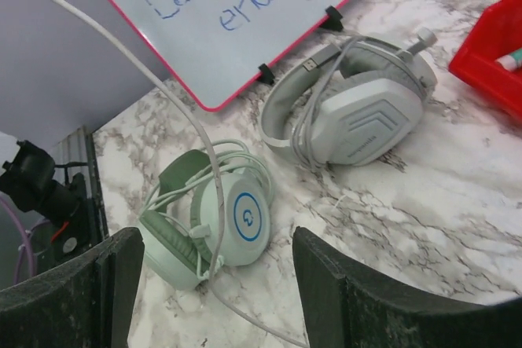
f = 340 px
[request] If horizontal pixel positions are counted from the image's left edge, is the grey-white headphones at <362, 113>'s value smaller or larger than the gripper's?
[reply] larger
[request] If the hand sits mid-frame, which side of it, right or left, has more room to spare because of the grey-white headphones at <362, 113>?
[reply] left
